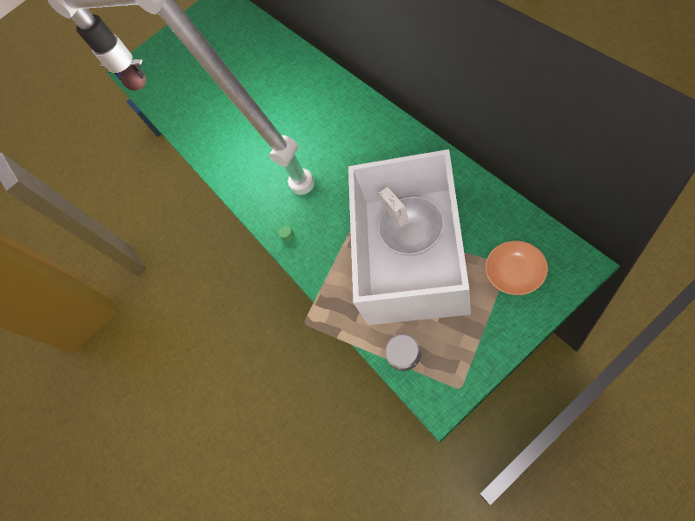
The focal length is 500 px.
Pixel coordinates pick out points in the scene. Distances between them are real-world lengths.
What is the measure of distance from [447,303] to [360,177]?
41.3 centimetres

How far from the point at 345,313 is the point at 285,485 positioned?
1.136 metres

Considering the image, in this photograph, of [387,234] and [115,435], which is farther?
[115,435]

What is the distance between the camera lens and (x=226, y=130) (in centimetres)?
171.3

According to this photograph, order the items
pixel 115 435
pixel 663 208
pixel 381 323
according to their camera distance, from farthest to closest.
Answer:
1. pixel 115 435
2. pixel 381 323
3. pixel 663 208

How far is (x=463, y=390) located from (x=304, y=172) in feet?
2.490

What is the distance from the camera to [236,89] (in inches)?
47.07

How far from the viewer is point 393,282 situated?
1.331 m

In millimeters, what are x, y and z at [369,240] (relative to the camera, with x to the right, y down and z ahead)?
(62, -57, 1401)

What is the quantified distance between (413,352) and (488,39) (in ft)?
2.391

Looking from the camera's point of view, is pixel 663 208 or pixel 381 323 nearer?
pixel 663 208

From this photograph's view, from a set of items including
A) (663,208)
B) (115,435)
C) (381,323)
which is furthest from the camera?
(115,435)

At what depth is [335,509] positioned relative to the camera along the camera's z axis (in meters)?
2.014

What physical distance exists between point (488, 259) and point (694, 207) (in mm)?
1480

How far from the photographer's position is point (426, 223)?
137.4 centimetres

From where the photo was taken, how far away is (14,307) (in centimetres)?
221.5

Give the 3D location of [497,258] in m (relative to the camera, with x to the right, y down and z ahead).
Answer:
(0.380, -0.006, 1.280)

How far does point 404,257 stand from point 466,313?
0.228 m

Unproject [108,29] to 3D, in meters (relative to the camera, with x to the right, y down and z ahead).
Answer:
(-0.610, -0.588, 1.286)

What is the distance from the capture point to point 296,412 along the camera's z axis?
221.6cm

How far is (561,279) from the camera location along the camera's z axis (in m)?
1.233

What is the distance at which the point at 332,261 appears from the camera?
1.404 meters

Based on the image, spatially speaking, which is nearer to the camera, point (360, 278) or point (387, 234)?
point (360, 278)
